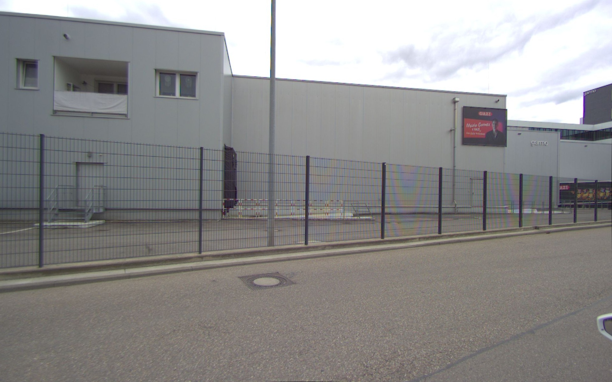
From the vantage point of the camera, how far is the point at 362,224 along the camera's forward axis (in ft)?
45.9

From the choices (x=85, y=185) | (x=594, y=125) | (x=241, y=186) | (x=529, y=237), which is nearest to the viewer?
(x=529, y=237)

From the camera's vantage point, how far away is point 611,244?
9354 millimetres

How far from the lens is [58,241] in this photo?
27.4 ft

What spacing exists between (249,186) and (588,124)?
7843cm

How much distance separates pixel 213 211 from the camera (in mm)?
16766

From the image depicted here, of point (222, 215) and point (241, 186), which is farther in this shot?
point (241, 186)

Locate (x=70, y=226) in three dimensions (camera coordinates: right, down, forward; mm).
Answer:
(-9798, 1321, 12952)

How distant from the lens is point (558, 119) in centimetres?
6528

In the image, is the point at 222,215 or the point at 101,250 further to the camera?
the point at 222,215

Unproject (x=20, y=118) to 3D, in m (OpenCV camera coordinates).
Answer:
(-13.89, -3.48, 15.12)

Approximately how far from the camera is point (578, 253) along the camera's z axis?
308 inches

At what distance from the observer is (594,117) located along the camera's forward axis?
7465 centimetres

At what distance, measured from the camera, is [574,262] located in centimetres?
683

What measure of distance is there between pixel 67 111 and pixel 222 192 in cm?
837

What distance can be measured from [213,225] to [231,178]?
5.21m

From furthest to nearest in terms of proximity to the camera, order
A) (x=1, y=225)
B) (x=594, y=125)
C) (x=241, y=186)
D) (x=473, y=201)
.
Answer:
(x=594, y=125)
(x=473, y=201)
(x=241, y=186)
(x=1, y=225)

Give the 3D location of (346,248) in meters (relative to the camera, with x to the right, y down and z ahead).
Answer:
(0.92, 1.29, 7.69)

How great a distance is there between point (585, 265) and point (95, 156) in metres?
19.1

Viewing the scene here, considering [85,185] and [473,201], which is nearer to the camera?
[85,185]

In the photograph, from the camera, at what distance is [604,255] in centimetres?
774

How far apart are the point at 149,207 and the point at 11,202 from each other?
20.2ft

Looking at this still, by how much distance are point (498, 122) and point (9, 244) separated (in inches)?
1203
